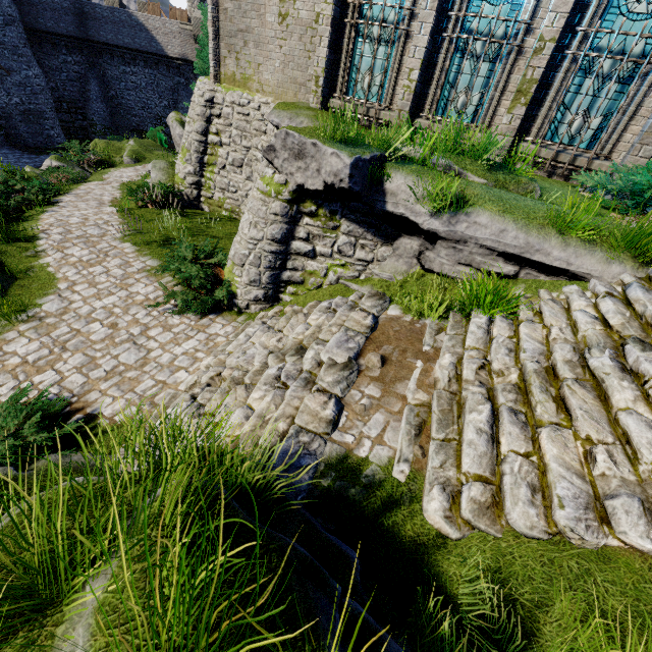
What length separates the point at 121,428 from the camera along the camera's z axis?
5.39 meters

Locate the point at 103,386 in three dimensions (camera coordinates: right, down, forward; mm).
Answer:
(-4286, 1167, 6277)

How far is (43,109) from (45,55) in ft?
17.8

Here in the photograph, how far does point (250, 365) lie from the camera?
6027mm

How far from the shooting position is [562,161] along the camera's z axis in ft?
28.3

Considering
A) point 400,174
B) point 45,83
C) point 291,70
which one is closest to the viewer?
point 400,174

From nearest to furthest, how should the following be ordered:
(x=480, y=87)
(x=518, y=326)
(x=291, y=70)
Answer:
(x=518, y=326) → (x=480, y=87) → (x=291, y=70)

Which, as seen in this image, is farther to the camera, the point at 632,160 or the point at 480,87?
the point at 480,87

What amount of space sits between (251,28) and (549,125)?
10057 mm

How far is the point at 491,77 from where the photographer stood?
8492mm

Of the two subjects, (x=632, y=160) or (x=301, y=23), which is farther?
(x=301, y=23)

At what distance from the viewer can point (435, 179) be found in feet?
21.3

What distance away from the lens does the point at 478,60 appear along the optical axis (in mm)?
8711

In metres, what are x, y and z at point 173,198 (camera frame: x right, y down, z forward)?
(-6.38, -5.35, 13.65)

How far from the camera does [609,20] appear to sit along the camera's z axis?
289 inches

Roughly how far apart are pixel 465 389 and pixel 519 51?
30.1 ft

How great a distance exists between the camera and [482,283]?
5.85 metres

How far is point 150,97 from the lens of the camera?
105ft

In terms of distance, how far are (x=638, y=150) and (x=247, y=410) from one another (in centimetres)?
1047

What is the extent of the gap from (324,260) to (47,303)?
6.76 meters

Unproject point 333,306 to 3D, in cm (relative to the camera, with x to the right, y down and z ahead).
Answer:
(16, -42, 696)

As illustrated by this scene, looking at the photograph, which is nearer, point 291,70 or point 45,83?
point 291,70

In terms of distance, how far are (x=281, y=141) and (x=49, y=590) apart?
23.4 feet
